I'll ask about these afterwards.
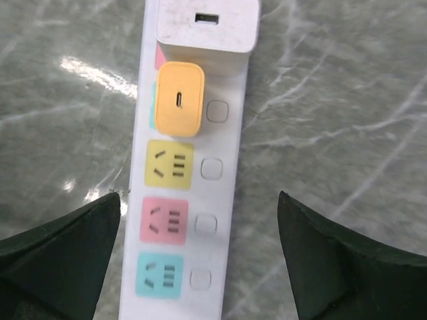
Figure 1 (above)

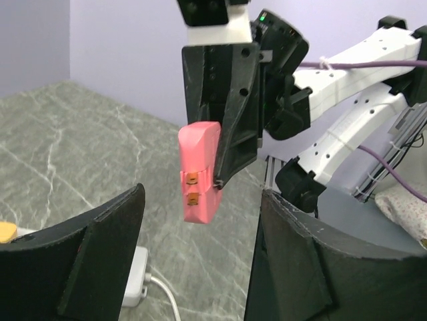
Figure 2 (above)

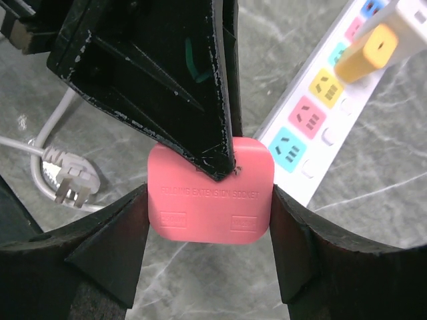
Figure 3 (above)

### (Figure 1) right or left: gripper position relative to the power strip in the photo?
right

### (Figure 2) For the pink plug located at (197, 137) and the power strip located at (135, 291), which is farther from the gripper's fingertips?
the power strip

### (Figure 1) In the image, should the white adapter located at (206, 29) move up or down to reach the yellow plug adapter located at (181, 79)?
down

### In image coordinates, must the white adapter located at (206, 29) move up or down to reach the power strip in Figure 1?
down

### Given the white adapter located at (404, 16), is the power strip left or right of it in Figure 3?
left

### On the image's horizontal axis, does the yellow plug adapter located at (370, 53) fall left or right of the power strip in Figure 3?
right

